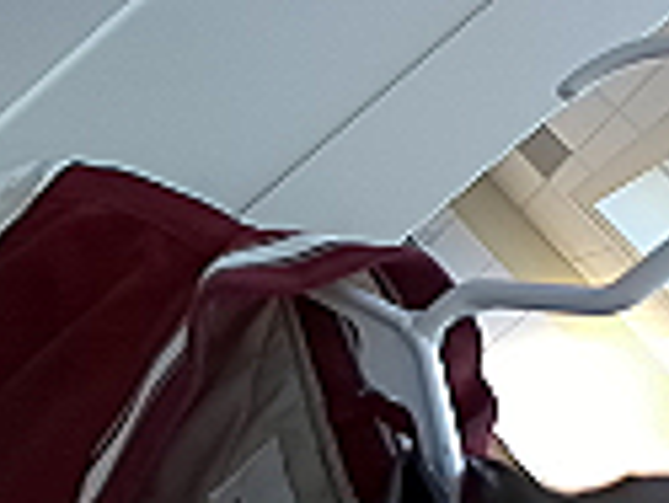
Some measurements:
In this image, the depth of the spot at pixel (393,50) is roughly 36 centimeters.
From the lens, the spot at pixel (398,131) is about 35 centimeters away.
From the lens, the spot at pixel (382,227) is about 34 centimeters away.
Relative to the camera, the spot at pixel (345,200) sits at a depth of 35 centimeters.
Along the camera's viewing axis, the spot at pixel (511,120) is 35 centimeters out.
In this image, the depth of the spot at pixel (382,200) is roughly 34 centimeters.
